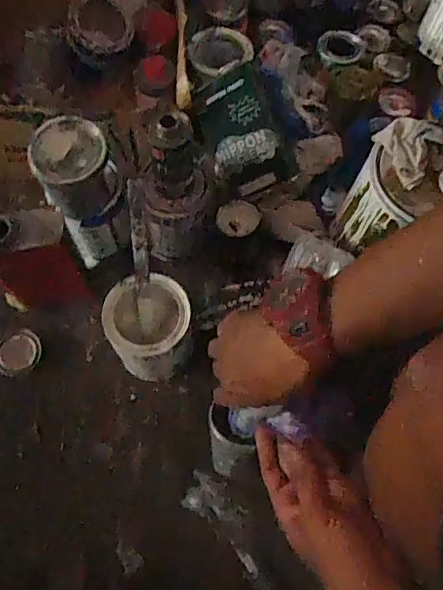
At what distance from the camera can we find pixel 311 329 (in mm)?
341

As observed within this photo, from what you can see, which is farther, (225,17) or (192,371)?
(225,17)

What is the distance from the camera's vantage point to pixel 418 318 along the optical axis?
31.5 cm

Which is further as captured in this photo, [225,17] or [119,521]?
[225,17]

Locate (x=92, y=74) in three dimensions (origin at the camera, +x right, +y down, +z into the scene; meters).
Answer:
(-0.215, -0.368, 0.780)

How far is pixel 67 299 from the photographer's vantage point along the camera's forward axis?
2.259ft

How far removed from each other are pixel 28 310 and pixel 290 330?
476 millimetres

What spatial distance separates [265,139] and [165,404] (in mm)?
405

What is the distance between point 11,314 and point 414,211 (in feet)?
1.850

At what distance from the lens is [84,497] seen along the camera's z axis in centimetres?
61.4

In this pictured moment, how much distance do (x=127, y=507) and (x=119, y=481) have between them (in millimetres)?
33

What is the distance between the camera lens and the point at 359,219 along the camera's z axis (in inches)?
24.37

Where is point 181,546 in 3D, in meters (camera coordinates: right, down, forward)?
(-0.050, 0.319, 0.605)

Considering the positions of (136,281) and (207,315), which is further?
(207,315)

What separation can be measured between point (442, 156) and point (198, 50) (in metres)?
0.450

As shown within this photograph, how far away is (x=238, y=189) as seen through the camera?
720 mm

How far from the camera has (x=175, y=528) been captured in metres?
0.612

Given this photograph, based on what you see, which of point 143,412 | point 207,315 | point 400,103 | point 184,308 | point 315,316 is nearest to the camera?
point 315,316

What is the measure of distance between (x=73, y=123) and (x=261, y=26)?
46.3cm

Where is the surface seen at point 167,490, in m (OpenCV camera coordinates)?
(-0.072, 0.256, 0.624)

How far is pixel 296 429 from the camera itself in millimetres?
475

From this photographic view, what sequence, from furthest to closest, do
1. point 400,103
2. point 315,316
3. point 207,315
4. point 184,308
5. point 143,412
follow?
point 400,103 > point 207,315 > point 143,412 > point 184,308 > point 315,316

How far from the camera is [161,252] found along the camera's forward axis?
722mm
